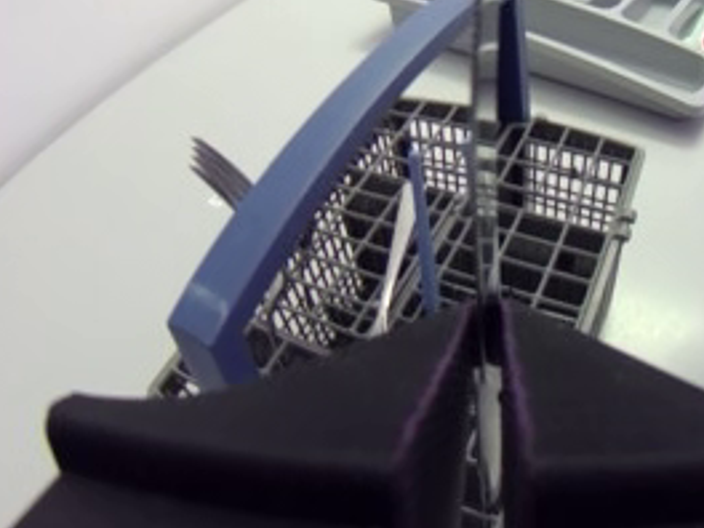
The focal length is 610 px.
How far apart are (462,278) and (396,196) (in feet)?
0.185

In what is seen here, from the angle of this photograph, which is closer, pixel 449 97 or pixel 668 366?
pixel 668 366

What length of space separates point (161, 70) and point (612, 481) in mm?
714

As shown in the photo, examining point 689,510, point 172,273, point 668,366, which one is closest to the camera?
point 689,510

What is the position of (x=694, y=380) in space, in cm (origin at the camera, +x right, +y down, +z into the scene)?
(19.3, 7.5, 30.8)

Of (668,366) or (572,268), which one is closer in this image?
(572,268)

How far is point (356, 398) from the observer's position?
0.064 m

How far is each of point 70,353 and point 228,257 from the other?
33.0cm

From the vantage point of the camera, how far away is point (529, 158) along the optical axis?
290mm

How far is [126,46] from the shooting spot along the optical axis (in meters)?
0.662

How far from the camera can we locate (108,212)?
51.2 centimetres

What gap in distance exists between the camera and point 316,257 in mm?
266

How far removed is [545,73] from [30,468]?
0.533 meters

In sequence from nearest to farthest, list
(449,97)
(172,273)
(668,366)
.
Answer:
(668,366), (172,273), (449,97)

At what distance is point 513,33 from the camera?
0.256 metres

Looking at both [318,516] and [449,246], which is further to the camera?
[449,246]

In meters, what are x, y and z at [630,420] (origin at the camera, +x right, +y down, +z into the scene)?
(0.024, 0.015, 0.049)

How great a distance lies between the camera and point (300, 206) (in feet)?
0.502

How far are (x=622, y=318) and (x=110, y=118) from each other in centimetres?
54.1

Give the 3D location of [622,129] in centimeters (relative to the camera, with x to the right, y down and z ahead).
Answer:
(22.5, -11.0, 45.9)

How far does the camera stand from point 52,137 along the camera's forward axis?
626mm

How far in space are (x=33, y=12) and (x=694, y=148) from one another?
0.661 metres

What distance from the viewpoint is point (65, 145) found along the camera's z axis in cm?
59.7
